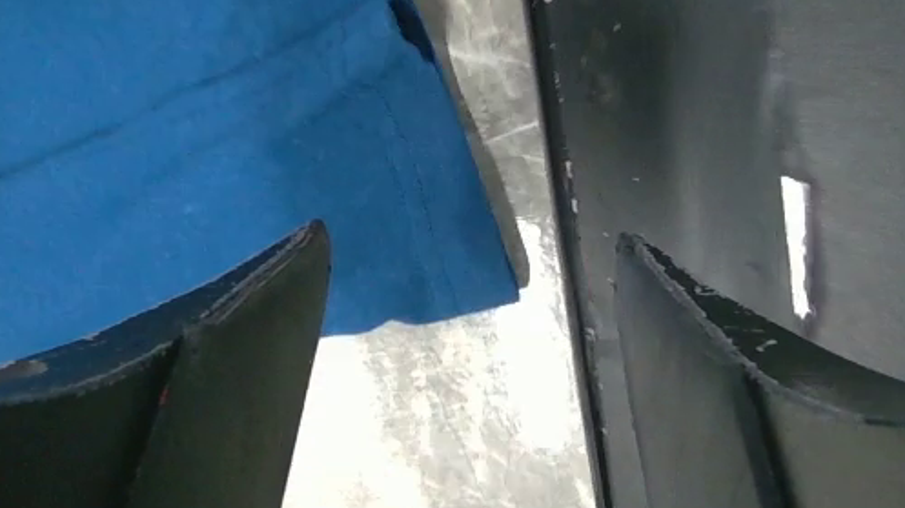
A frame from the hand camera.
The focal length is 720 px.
> Are the gripper fingertips closer than 300 millimetres to the blue cloth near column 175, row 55?
Yes
